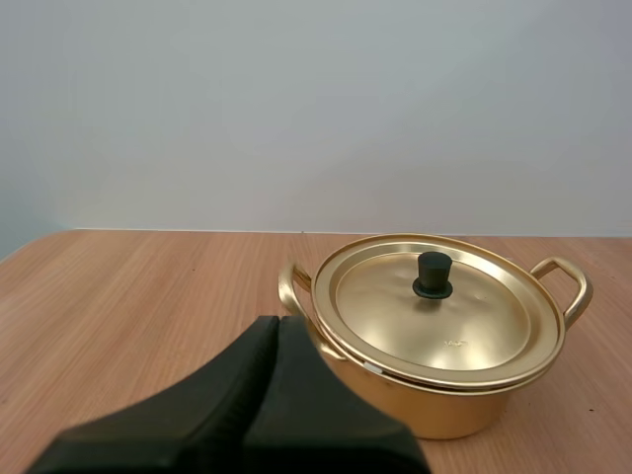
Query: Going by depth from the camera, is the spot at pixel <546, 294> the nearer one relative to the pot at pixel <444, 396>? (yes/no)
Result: No
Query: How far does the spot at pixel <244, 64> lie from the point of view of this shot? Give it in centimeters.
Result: Approx. 41.0 centimeters
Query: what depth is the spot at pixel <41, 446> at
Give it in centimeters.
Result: Approx. 23.9 centimeters
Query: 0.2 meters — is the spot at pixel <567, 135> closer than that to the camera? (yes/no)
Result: No
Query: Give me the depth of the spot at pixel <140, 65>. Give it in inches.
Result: Approx. 16.1 inches
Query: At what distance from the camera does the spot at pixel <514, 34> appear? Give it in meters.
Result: Approx. 0.398 meters
